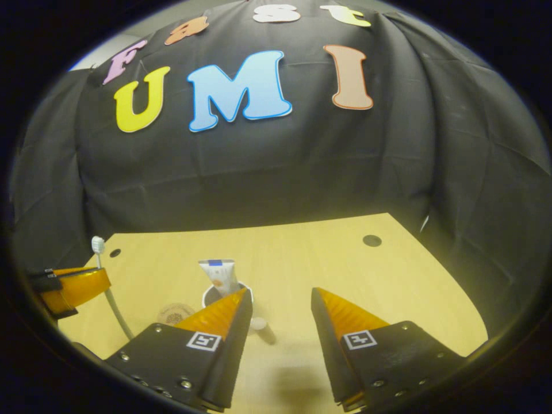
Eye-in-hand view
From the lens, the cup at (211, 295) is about 248 mm away.
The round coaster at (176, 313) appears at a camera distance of 273 mm.
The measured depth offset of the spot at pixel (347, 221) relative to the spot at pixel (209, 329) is 492 mm.
